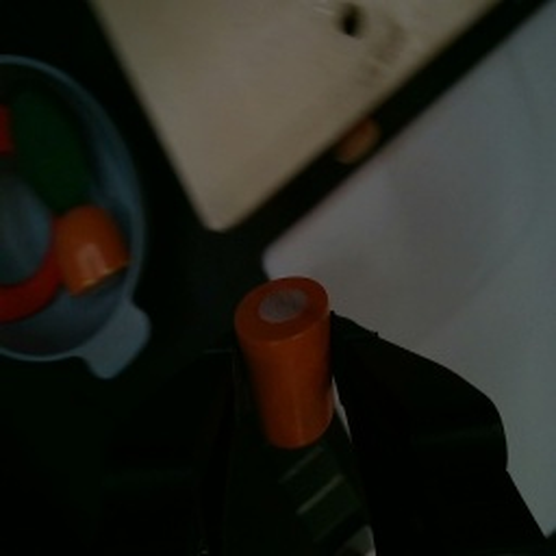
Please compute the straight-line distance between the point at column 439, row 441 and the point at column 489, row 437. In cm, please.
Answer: 1.1 cm
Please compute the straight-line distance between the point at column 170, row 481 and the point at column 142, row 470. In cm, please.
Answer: 0.6 cm
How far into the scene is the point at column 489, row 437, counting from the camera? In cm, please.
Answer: 7.1 cm
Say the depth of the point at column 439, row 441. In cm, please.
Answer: 7.1 cm
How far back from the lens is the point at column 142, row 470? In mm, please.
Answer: 69 mm
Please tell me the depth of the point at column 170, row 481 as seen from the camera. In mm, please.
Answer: 69 mm
